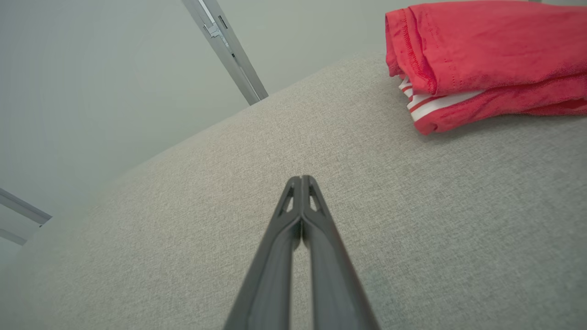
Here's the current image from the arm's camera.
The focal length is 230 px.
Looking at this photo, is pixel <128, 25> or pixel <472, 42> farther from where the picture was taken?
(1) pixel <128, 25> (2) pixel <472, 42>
1
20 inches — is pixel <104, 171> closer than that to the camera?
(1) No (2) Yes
1
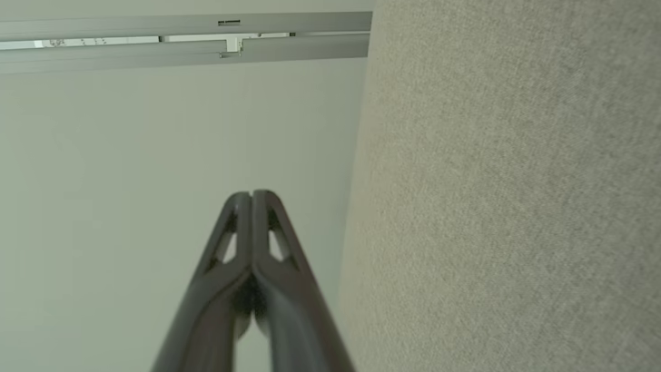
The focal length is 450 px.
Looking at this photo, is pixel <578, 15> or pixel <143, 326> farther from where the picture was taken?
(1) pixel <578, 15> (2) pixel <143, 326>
2
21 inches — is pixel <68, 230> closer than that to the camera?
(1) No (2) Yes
1
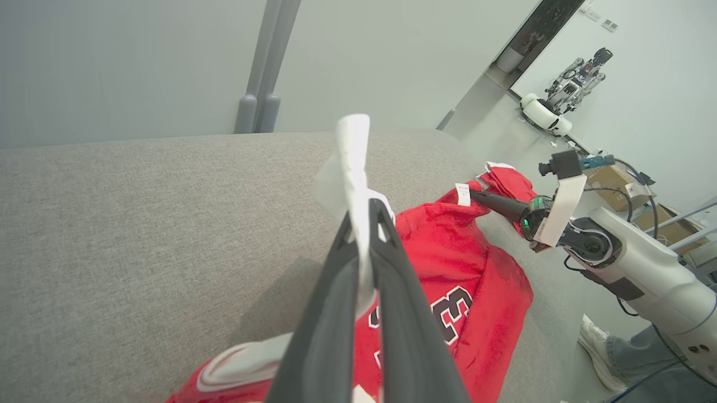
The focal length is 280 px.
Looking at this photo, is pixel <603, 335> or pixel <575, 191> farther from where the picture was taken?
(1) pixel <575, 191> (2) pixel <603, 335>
2
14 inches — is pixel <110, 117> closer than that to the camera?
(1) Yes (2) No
2
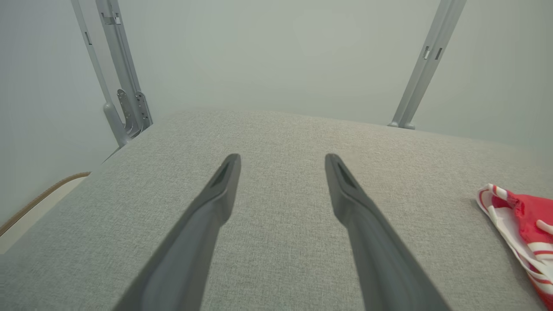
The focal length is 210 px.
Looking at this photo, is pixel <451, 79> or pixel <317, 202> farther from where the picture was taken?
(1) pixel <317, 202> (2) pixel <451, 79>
2
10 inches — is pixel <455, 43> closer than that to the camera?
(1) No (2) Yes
1
